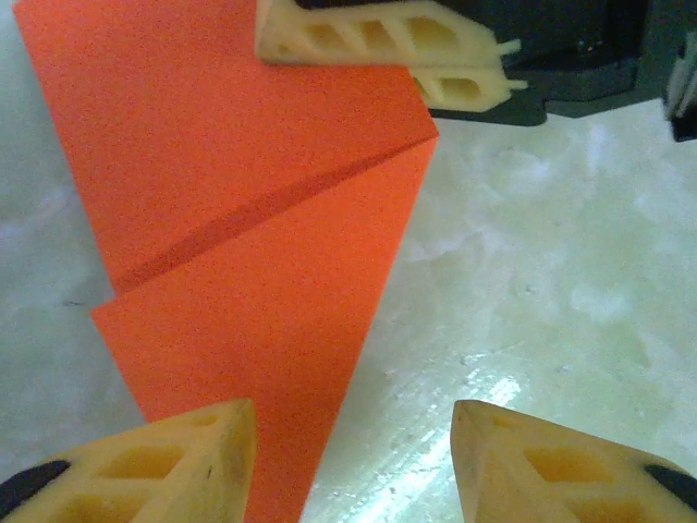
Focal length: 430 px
Tell me the distance from the camera to point column 349, row 255. [centimeters] Use a full sentence. Answer: From the lens, point column 349, row 255 is about 9.8 centimetres away.
Not the pixel distance, the real one: how far is point column 405, row 265 from point column 680, row 354? [centimeters] Use a full sentence. Answer: Taking depth into account, point column 405, row 265 and point column 680, row 354 are 11.8 centimetres apart.
Can you tell how far point column 172, row 49 is from the camera? [centimeters] Use a full sentence. Answer: The image puts point column 172, row 49 at a depth of 12.2 centimetres.
What is the distance between the camera and point column 680, row 354? [centimeters] Use a full sentence. Answer: Point column 680, row 354 has a depth from the camera of 16.8 centimetres.
i need the depth for point column 485, row 149
[centimeters] Use a full sentence. Answer: The camera sees point column 485, row 149 at a depth of 16.7 centimetres.
